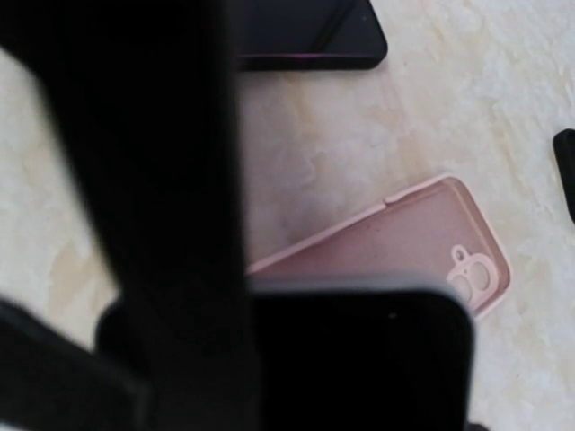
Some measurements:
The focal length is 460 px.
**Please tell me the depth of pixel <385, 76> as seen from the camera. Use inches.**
10.2 in

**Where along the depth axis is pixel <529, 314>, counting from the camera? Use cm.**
25.0 cm

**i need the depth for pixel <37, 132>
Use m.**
0.179 m

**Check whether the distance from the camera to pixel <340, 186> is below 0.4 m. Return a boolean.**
true

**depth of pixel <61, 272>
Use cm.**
16.8 cm

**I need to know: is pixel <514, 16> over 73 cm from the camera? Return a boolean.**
false

